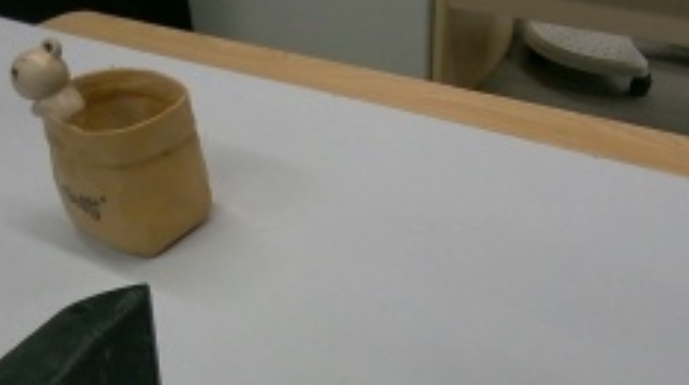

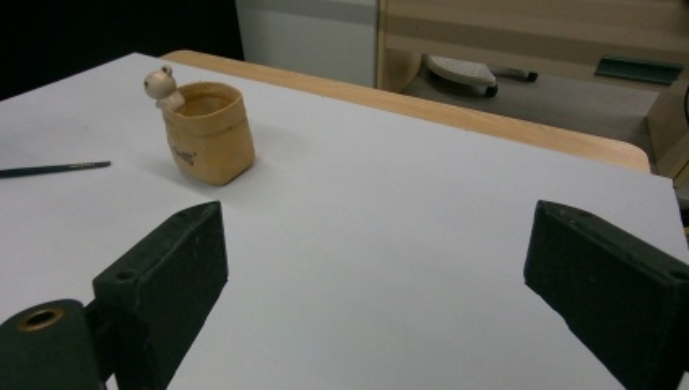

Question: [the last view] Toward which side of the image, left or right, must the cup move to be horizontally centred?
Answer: right

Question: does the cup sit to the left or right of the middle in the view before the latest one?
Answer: left

